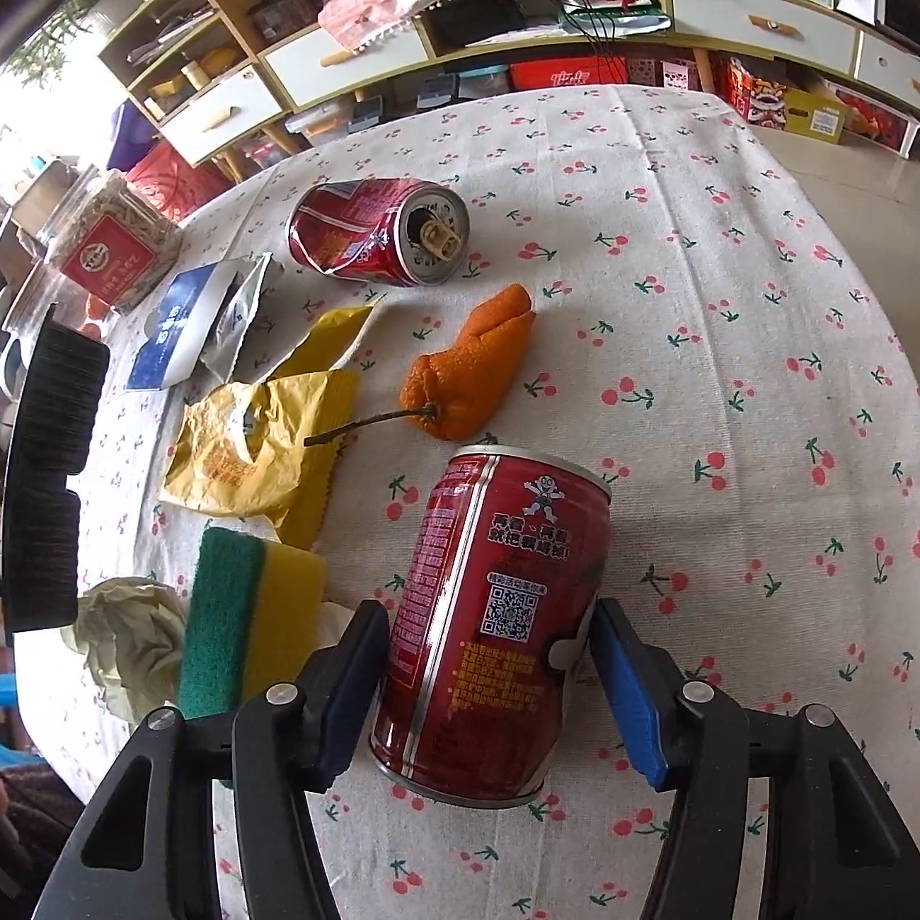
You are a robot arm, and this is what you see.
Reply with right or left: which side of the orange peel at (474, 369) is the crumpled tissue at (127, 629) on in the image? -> left
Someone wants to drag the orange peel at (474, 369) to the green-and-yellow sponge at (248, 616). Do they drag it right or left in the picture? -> left
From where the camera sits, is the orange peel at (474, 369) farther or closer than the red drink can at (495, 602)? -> farther
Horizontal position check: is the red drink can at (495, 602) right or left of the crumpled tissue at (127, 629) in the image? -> right
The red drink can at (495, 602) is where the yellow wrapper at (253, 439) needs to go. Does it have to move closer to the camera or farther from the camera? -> closer
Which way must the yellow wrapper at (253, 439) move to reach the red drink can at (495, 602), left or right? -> right
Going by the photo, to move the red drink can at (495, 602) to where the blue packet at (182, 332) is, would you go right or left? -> left
